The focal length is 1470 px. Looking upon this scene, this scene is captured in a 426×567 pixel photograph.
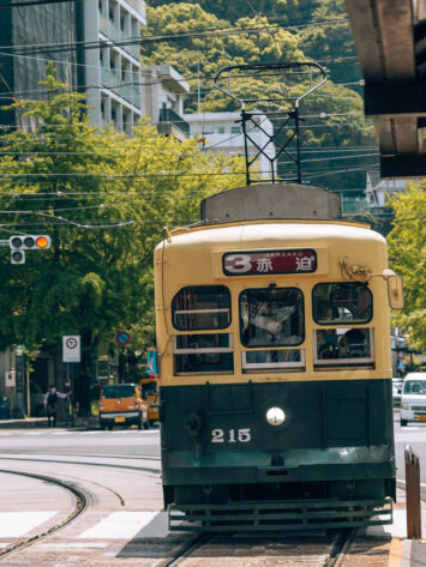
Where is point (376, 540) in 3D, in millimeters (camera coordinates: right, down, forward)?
(1775, 2793, 15952)

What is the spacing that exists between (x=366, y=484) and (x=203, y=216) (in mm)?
3679

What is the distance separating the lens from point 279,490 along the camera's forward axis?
16325 millimetres

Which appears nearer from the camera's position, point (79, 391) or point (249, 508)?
point (249, 508)

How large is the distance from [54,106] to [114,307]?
8.11 meters

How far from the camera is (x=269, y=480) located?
15435 mm

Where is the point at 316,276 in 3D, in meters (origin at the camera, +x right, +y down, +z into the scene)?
(1.09, -0.08, 15.59)

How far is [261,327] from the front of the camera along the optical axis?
15.7 m

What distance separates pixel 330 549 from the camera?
49.5ft

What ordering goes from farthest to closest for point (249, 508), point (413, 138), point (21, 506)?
1. point (21, 506)
2. point (249, 508)
3. point (413, 138)

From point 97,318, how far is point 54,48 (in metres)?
22.6

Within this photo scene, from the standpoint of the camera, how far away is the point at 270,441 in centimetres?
1552

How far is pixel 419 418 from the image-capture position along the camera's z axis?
54.0m

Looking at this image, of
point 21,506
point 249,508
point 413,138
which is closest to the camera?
point 413,138

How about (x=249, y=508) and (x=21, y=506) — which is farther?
(x=21, y=506)

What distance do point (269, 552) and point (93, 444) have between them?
24.1m

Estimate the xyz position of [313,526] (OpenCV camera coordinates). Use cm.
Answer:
(107, 259, 1557)

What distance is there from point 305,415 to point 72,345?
36824 mm

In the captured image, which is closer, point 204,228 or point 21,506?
point 204,228

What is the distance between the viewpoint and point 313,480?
50.5 feet

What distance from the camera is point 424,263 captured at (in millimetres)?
60703

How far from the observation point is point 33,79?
74.4m

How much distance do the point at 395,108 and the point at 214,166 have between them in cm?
5776
